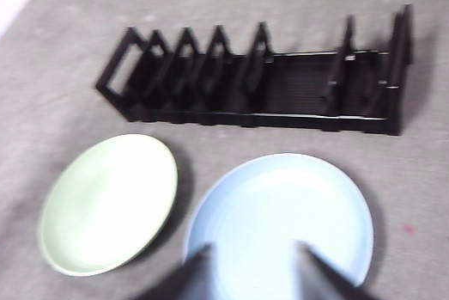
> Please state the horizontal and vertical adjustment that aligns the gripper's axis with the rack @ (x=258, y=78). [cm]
Left 0.1 cm; up 0.7 cm
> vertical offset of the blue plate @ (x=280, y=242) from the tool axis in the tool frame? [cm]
Down 14.5 cm
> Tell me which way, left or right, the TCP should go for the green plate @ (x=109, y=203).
Left
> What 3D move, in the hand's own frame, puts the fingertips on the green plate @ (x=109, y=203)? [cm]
Left 20.4 cm; down 15.2 cm; forward 36.3 cm
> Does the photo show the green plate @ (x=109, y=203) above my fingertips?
Yes
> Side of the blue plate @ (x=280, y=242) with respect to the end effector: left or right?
Right
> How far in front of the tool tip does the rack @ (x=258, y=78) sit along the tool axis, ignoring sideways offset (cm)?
Approx. 42.1 cm
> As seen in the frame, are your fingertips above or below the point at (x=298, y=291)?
Above
